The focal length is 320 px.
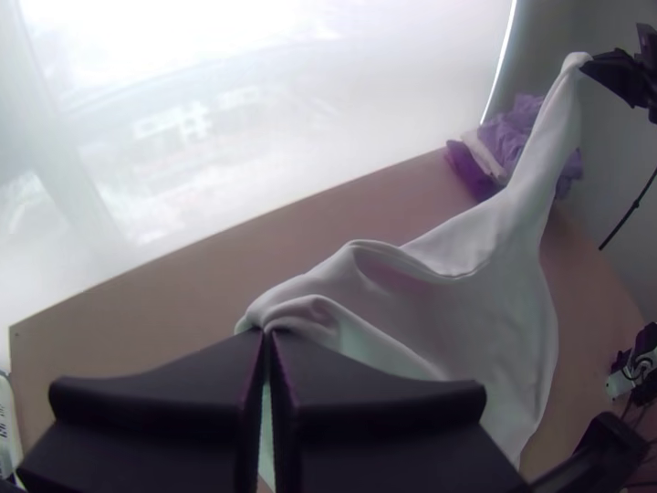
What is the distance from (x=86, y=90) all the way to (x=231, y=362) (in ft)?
1.856

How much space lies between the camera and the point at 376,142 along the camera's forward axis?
0.855 meters

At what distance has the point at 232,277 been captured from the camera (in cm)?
44.4

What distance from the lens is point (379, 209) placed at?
0.561 meters

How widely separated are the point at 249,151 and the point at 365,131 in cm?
32.7

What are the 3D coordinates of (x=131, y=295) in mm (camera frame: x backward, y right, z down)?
(-403, -293, 75)

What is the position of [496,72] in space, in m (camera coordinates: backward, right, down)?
(-0.906, 0.652, -0.620)

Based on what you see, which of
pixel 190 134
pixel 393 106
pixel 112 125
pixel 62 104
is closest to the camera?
pixel 62 104

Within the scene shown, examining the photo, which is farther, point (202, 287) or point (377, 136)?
point (377, 136)

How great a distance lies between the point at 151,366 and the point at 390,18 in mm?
864

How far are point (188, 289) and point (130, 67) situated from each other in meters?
0.398

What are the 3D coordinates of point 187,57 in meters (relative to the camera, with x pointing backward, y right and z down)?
(-0.456, -0.238, -0.349)

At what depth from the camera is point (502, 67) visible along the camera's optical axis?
880mm

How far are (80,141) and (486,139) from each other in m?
0.794

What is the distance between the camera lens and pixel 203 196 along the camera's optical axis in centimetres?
67.2

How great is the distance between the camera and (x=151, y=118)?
0.489 metres

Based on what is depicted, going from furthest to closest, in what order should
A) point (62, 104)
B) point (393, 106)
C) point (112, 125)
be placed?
point (393, 106)
point (112, 125)
point (62, 104)

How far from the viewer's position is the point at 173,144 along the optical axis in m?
0.553

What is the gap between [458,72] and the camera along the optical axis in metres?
0.832

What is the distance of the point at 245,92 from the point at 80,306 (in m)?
0.511

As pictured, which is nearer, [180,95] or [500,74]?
[180,95]

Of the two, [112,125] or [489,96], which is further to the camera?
[489,96]

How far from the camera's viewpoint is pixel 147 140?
1.674ft
